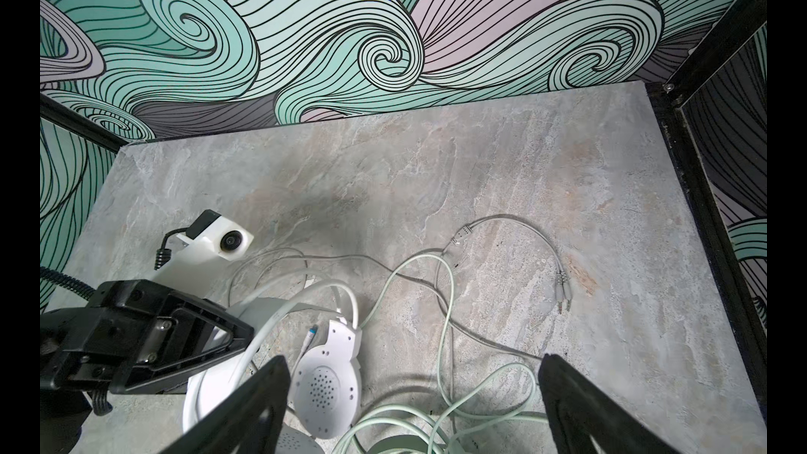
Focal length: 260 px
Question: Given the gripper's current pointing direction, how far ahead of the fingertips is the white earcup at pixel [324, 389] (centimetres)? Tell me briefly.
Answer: 12.4 cm more.

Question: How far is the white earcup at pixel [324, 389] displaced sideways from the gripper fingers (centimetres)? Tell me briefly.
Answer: 10.2 cm to the left, approximately.

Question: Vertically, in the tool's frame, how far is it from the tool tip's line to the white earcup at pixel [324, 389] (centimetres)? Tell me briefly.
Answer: Just 20.8 cm down.

